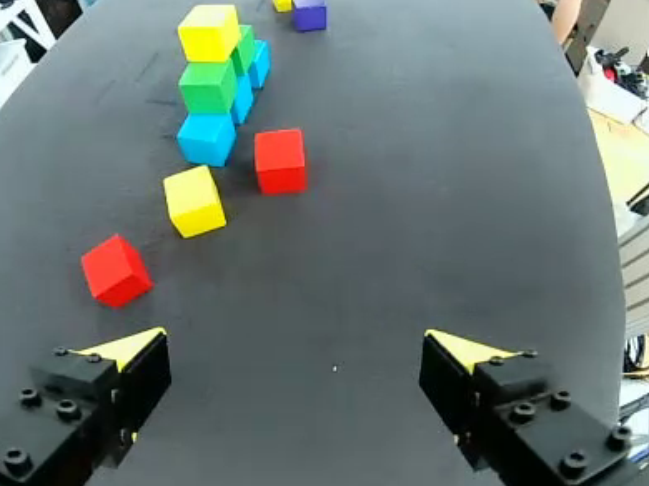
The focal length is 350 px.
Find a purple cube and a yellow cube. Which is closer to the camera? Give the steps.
Purple cube: at (308, 7), depth ≈ 30.4 cm
Yellow cube: at (195, 207), depth ≈ 20.4 cm
Depths: 20.4 < 30.4
Closer: yellow cube
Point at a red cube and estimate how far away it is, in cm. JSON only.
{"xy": [117, 275], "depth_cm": 18.5}
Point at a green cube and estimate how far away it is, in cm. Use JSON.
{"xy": [208, 84], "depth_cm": 21.3}
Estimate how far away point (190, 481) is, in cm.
15.0
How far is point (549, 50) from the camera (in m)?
0.318
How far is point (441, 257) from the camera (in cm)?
21.0
